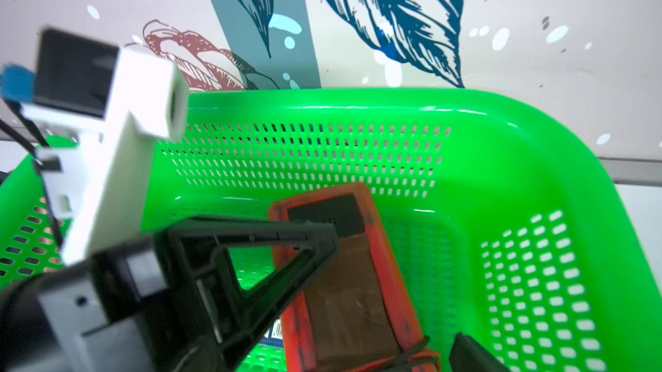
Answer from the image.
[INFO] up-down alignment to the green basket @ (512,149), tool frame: up by 4.7 centimeters
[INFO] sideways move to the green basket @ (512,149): right by 11.7 centimeters
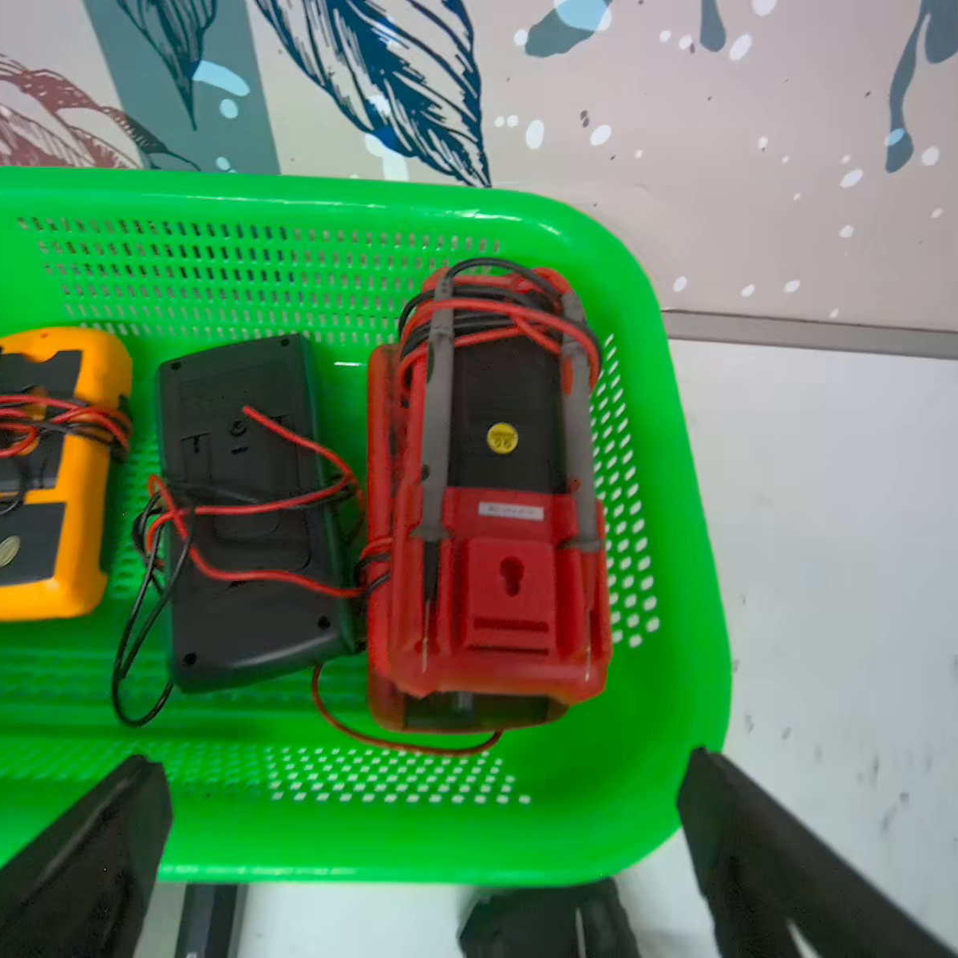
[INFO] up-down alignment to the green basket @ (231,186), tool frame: up by 8.8 centimeters
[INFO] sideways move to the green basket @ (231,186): left by 9.4 centimeters
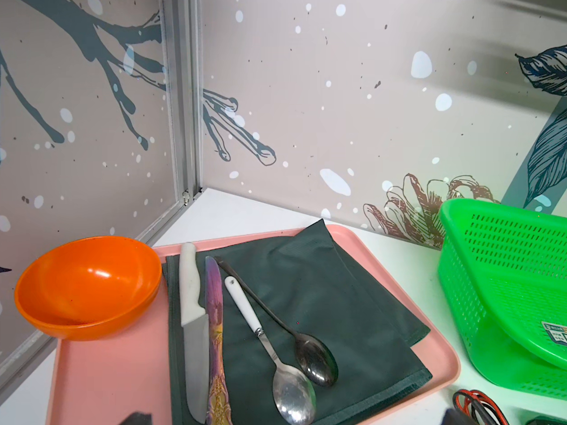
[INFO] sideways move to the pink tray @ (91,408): left by 16.7 centimeters
